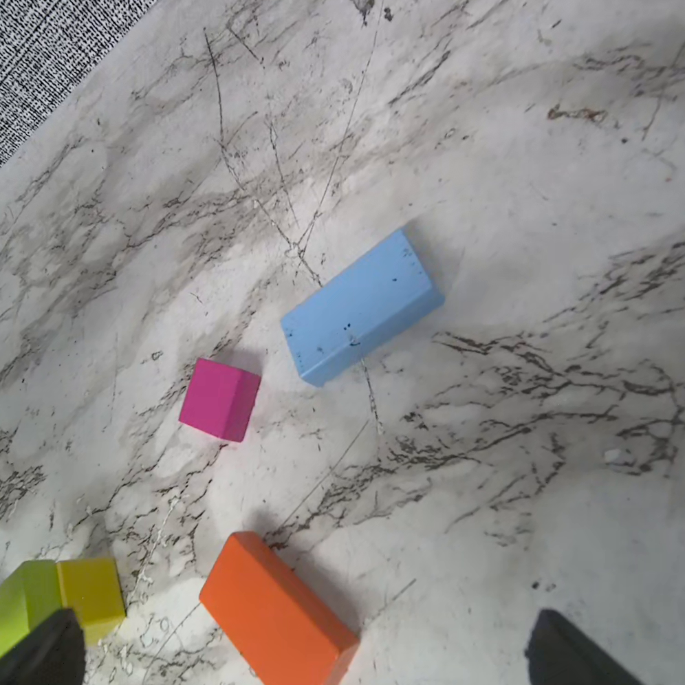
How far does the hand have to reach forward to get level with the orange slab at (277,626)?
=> about 4.6 centimeters
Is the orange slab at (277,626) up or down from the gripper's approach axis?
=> down
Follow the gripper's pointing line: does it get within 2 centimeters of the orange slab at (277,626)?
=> no
